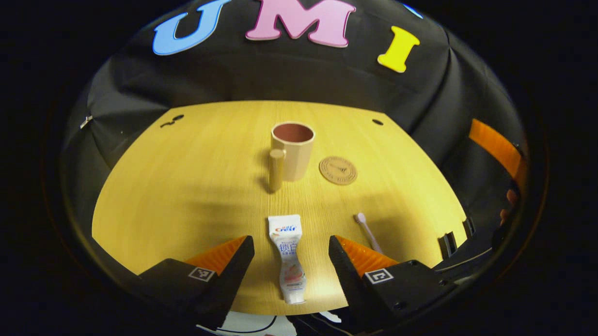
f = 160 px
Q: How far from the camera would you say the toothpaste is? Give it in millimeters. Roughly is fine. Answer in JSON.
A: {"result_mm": 182}
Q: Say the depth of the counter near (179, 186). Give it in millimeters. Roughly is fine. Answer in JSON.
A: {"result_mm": 259}
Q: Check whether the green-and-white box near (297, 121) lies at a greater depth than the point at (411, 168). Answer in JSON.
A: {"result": null}
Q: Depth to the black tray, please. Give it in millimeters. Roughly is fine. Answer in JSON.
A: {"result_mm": null}
